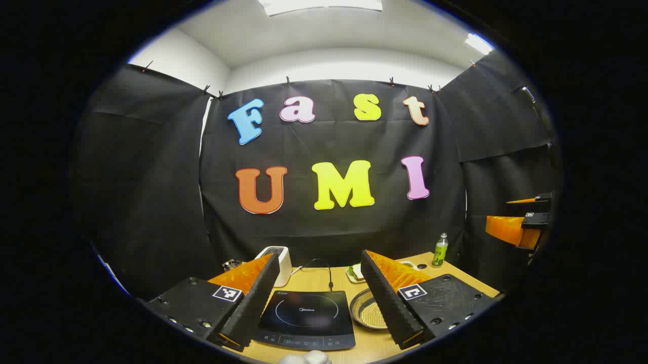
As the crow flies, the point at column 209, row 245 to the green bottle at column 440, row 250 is 131.6 centimeters.
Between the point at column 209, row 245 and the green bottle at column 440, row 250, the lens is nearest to the green bottle at column 440, row 250.
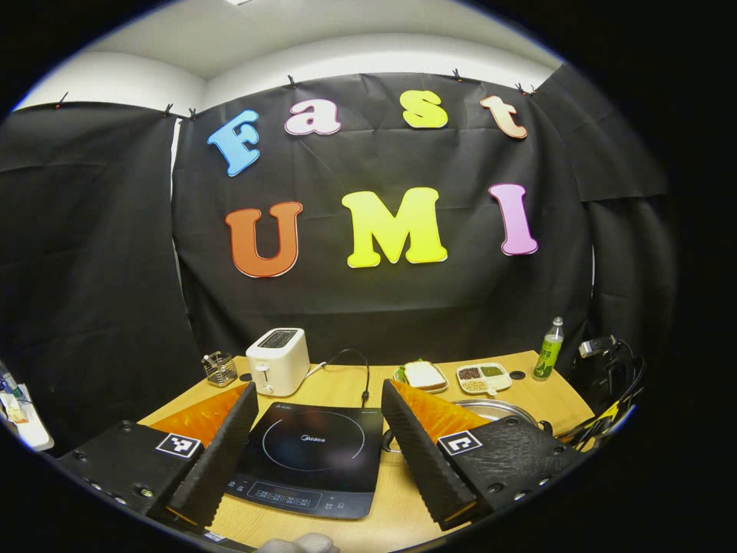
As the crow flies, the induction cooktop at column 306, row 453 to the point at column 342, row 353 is 53.6 centimeters.
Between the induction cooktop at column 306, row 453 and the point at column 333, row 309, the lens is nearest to the induction cooktop at column 306, row 453.
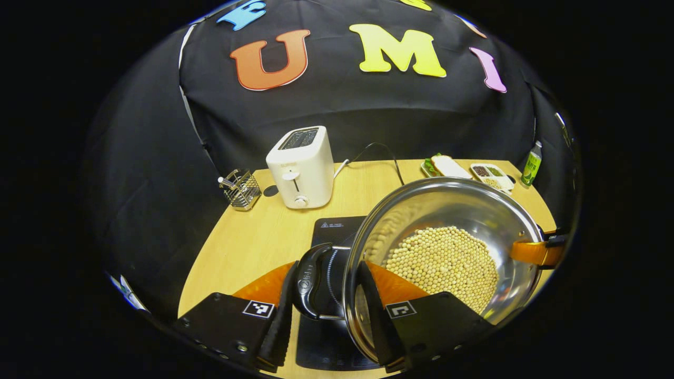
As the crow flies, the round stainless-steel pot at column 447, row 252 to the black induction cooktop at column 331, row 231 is 19.6 centimeters.
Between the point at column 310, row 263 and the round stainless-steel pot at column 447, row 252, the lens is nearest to the point at column 310, row 263.
